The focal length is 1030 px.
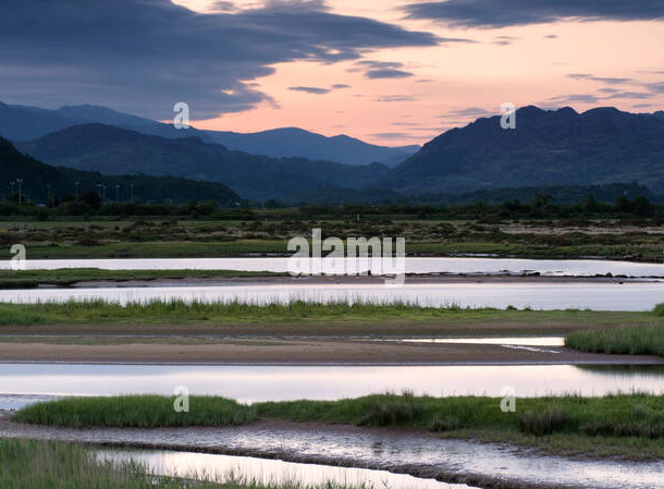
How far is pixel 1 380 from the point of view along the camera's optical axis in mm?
37649

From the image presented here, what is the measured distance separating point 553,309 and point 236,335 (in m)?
18.0

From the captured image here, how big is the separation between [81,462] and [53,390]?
52.3ft

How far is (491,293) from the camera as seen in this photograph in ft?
223

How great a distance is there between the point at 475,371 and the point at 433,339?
9.91 m

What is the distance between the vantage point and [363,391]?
33.8 metres

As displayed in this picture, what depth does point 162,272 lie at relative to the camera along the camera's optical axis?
3136 inches

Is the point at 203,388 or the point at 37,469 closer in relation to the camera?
the point at 37,469

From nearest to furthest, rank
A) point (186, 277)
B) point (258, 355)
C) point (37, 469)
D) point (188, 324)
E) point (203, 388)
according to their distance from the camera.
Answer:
point (37, 469)
point (203, 388)
point (258, 355)
point (188, 324)
point (186, 277)

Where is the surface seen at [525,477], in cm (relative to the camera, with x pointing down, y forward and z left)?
(492, 2137, -408)

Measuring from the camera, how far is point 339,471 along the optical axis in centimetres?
2262

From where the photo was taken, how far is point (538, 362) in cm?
3993

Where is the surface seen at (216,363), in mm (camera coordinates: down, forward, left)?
(4845, 41628, 4717)

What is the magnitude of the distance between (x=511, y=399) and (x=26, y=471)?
13800mm

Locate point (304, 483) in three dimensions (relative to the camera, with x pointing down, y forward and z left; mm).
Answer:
(4970, 21130, 579)

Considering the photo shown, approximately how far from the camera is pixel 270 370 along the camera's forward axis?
39867mm

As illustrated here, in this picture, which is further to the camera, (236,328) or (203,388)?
(236,328)

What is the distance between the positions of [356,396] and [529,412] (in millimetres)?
6302

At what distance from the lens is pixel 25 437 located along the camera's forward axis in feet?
83.2

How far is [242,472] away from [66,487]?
5.42 m

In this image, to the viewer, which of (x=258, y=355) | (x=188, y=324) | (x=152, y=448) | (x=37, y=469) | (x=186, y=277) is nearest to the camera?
(x=37, y=469)

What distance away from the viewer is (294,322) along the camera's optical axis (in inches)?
2039

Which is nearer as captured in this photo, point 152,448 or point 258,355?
point 152,448
